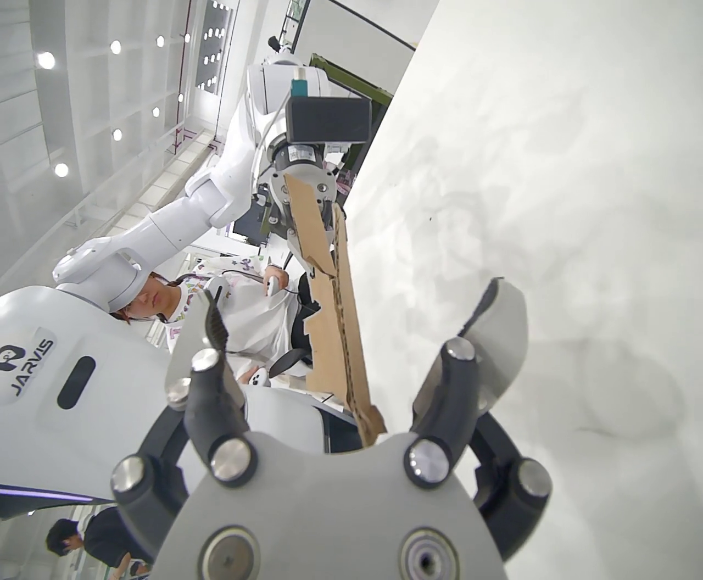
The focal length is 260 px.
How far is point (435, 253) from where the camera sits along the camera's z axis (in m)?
0.342

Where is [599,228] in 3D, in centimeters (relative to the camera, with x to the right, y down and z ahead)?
(18.1, -3.1, 17.8)

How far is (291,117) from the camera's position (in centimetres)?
19.8

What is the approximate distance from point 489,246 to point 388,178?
30.3cm

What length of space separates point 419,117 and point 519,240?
31.7cm

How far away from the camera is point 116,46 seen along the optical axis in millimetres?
3764

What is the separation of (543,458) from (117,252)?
68.3 centimetres

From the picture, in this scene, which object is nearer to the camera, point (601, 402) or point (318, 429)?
point (601, 402)

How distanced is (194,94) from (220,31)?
4.636 ft

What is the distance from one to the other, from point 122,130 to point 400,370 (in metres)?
6.648

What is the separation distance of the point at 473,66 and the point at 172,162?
717.4 centimetres

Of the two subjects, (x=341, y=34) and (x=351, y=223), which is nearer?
(x=351, y=223)

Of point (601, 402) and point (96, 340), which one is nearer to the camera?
point (601, 402)

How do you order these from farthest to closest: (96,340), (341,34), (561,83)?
(341,34), (96,340), (561,83)

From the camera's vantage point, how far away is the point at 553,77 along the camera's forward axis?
0.230 meters

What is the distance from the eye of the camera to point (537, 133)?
0.782 ft

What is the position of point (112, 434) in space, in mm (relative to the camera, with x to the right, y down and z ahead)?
(-315, 217, 319)

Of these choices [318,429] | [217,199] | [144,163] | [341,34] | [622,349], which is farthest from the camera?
[144,163]

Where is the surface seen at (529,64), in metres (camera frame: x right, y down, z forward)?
(0.191, -0.217, 0.258)

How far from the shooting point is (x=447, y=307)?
30.3 cm

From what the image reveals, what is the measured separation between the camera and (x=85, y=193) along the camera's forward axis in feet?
13.820

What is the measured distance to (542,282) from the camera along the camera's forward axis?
20.9cm

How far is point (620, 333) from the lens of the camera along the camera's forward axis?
15.4 cm
